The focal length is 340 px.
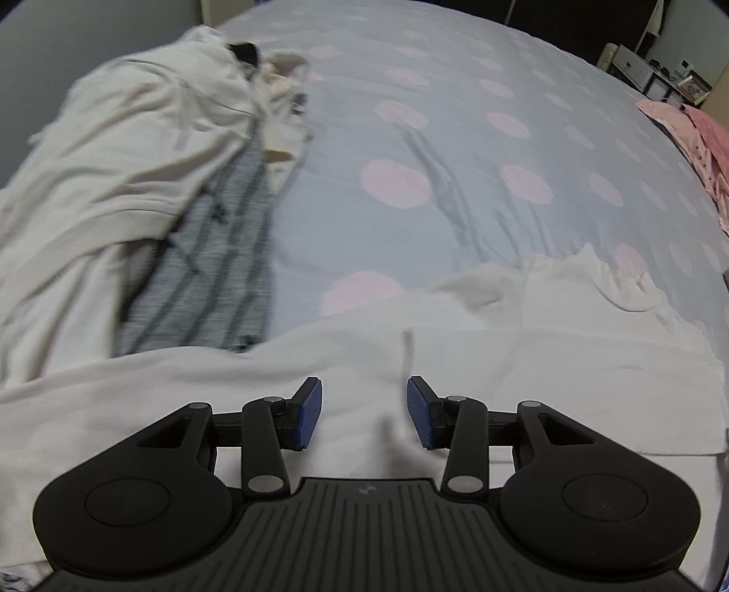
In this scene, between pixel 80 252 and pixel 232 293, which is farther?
pixel 232 293

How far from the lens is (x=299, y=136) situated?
0.330 meters

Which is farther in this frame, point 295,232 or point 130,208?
point 295,232

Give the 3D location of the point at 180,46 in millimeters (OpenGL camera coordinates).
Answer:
(-168, 234, -204)

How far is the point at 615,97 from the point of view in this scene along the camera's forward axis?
28.12 inches

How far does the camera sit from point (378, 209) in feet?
1.020

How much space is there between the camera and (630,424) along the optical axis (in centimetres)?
23.3

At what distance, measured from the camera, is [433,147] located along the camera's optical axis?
372mm

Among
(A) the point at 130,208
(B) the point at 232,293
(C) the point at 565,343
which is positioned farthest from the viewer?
(C) the point at 565,343

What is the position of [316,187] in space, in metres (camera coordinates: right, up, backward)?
(-0.049, 0.117, -0.317)

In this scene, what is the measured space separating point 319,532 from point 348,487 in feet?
0.043

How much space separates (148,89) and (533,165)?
446mm

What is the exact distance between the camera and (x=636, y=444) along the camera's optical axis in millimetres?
223

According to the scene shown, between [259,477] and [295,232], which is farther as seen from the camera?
[295,232]

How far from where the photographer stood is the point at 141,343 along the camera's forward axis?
0.186 metres

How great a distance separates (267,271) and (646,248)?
49.3 centimetres

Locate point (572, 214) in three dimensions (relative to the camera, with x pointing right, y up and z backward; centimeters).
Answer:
(25.3, 11.4, -35.7)

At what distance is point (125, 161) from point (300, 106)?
0.911 feet

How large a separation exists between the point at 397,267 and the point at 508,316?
104mm

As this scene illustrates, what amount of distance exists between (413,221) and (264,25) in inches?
28.53

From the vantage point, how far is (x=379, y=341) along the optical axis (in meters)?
0.250

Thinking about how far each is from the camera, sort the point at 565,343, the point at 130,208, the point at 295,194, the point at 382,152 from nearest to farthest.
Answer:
1. the point at 130,208
2. the point at 565,343
3. the point at 295,194
4. the point at 382,152

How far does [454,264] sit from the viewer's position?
0.292 metres
